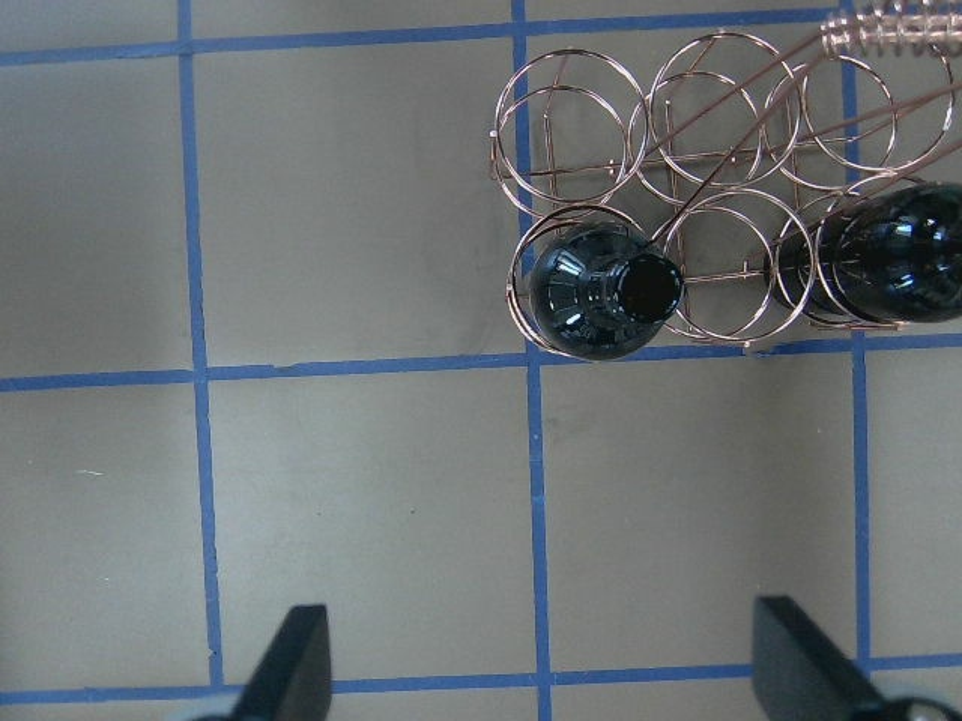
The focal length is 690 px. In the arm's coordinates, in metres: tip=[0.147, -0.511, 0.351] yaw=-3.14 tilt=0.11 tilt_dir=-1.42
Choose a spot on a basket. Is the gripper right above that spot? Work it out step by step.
Basket: at (707, 137)
Going straight down, the gripper lands at: (511, 449)
Gap right in the image ≈ 0.145 m
Gap up in the image ≈ 0.224 m
Image right, in the arm's axes = (cos(yaw), sin(yaw)) = (cos(-3.14), sin(-3.14)) = (-1.000, -0.002)
Image up, in the arm's axes = (-sin(yaw), cos(yaw)) = (0.002, -1.000)
Move = gap right × image right + gap up × image up = 0.145 × (-1.000, -0.002) + 0.224 × (0.002, -1.000) = (-0.145, -0.224) m
Goal = tip + move = (0.147, -0.511) + (-0.145, -0.224) = (0.002, -0.735) m
Distance to move = √((-0.145)² + (-0.224)²) = 0.267 m
Lined up (within 0.02 m)? 0.267 ≥ 0.02, so no
